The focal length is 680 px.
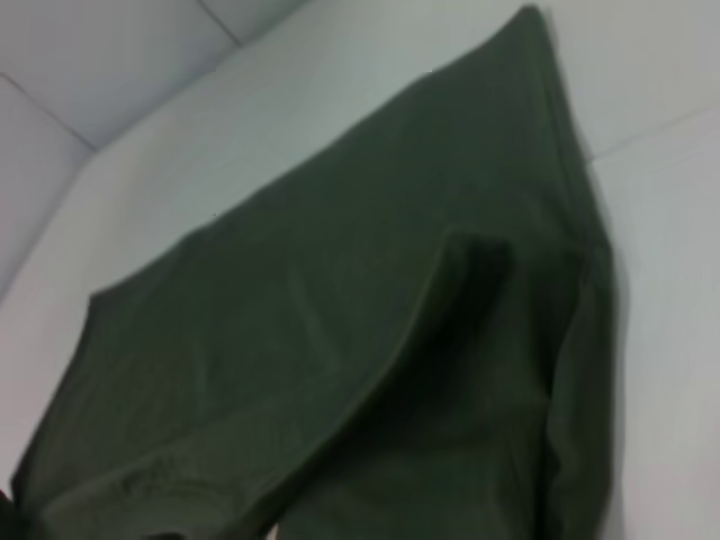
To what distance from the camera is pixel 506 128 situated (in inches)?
17.12

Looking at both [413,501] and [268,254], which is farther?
[268,254]

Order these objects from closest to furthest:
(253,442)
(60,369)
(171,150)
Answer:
(253,442)
(60,369)
(171,150)

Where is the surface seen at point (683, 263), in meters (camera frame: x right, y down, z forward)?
(0.134, -0.004, 0.290)

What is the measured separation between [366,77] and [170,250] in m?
0.255

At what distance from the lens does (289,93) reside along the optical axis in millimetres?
740

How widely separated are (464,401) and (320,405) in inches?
3.84

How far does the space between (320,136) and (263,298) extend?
0.190m

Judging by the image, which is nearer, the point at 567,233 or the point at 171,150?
the point at 567,233

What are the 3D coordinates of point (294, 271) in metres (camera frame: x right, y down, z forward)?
(-0.052, -0.001, 0.493)

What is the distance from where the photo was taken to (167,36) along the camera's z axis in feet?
3.275

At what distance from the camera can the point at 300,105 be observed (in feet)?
2.297

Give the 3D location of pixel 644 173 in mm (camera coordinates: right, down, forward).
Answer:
(136, -49, 336)

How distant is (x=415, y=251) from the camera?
412 mm

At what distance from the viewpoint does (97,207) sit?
0.968 m

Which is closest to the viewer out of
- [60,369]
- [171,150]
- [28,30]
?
[60,369]

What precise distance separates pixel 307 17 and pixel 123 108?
410mm

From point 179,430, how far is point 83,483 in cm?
9.8

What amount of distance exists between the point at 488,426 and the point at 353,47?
511mm

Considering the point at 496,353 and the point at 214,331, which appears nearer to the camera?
the point at 496,353

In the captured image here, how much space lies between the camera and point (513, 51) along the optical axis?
48.9 cm

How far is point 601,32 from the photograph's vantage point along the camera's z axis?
436 mm

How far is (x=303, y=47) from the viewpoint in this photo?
812mm
